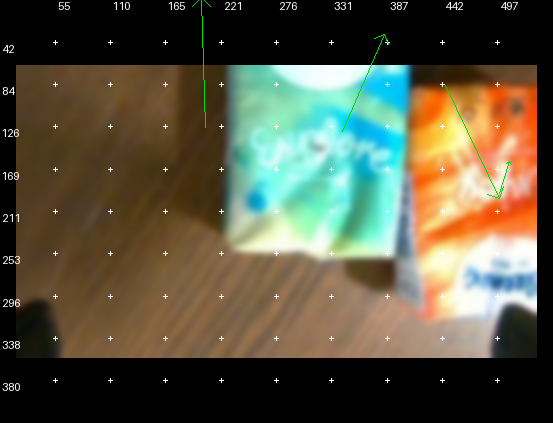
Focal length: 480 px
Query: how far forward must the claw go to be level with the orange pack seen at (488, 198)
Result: approximately 0.057 meters
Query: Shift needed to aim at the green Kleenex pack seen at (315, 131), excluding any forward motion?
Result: right by 0.012 meters, up by 0.018 meters
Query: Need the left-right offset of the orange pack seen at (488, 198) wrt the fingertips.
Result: right by 0.066 meters
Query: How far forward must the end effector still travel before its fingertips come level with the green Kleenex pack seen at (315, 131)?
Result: approximately 0.058 meters
